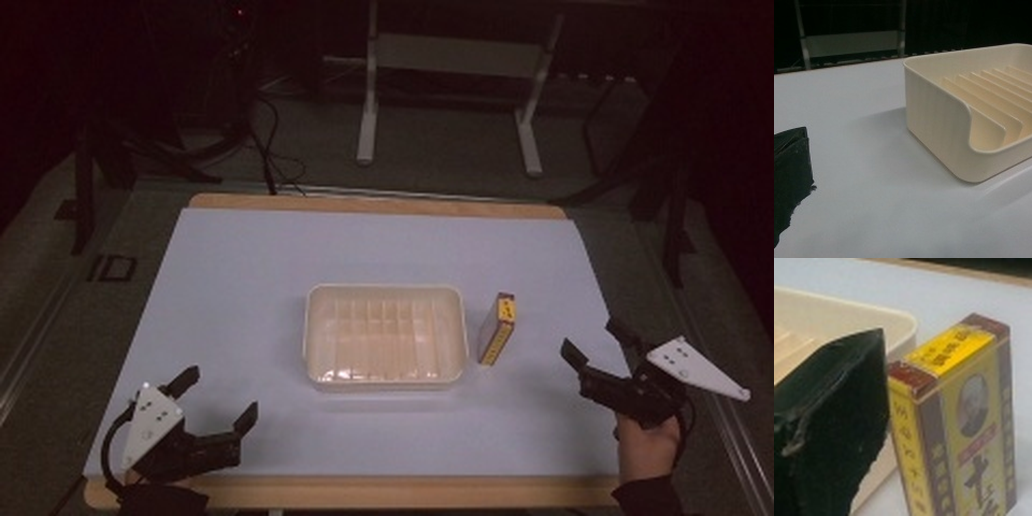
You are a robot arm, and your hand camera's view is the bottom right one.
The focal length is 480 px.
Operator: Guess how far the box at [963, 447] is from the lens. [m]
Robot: 0.219 m
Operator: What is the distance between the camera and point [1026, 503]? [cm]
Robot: 28.0 cm
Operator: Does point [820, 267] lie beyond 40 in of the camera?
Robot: No
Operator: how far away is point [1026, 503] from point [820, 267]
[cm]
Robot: 47.4 cm
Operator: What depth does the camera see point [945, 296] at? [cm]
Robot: 52.6 cm
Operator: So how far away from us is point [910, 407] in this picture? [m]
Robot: 0.192 m
